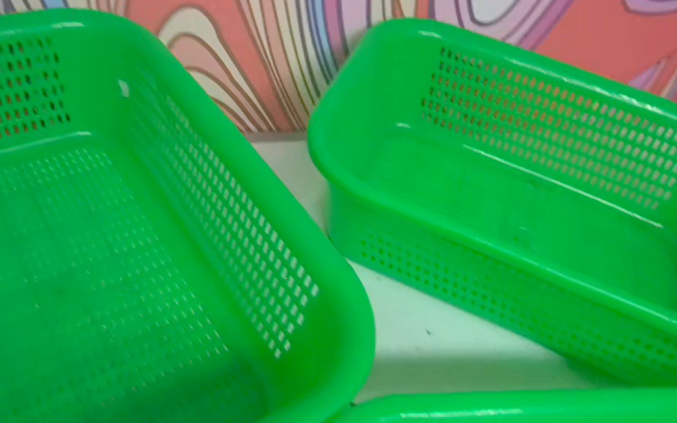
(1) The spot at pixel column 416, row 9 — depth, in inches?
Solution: Looks like 21.9 inches.
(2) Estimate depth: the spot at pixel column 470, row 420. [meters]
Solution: 0.268 meters or so.
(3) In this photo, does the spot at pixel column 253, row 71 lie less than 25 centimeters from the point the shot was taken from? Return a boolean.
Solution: false
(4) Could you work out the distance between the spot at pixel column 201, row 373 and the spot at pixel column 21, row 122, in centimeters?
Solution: Straight line: 25.8 centimeters.
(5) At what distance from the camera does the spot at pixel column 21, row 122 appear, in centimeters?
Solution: Somewhere near 43.3 centimeters.
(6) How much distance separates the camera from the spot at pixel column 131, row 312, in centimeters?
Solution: I'd say 36.0 centimeters.
